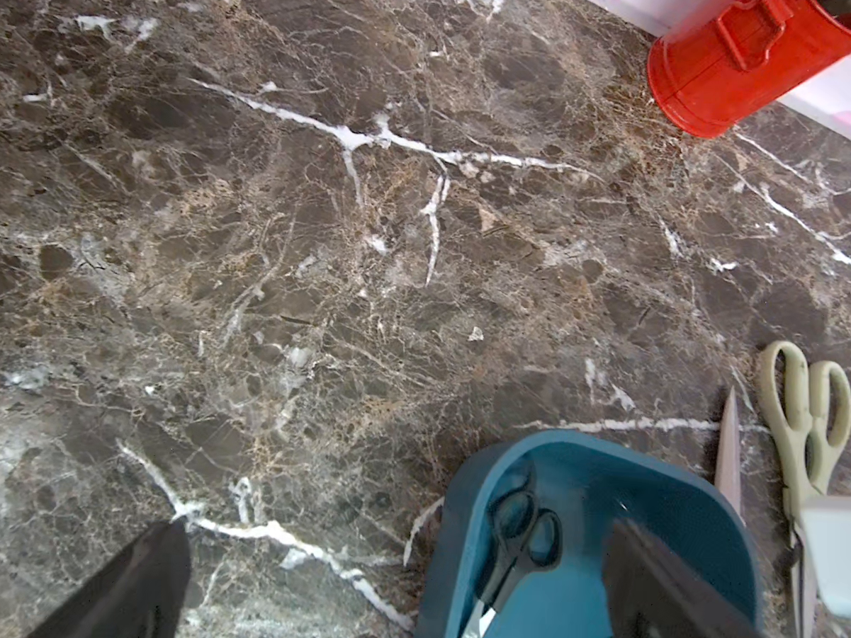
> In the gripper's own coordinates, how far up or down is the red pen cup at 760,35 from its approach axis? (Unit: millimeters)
80 mm up
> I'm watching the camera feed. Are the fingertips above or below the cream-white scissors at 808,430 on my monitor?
below
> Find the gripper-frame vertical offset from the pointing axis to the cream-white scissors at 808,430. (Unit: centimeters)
15.8 cm down
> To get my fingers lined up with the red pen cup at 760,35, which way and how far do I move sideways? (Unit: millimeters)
239 mm right
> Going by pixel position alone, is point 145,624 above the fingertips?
no
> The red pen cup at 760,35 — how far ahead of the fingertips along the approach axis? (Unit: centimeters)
about 28.0 cm
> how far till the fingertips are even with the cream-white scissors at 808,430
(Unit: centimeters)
about 19.6 cm
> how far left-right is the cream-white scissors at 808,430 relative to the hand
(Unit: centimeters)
29.8 cm right
